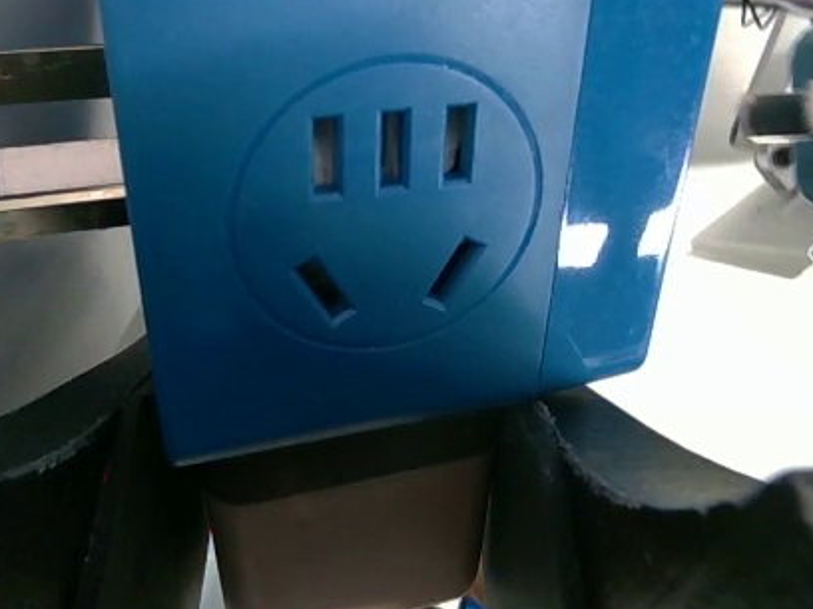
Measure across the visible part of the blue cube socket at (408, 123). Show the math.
True size: about 5.7 cm
Endpoints: (124, 159), (703, 86)
Apparent size = sqrt((703 - 124)^2 + (159 - 86)^2) = 584 px
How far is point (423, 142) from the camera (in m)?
0.072
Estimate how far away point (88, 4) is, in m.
0.110
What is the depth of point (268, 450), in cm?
9.1
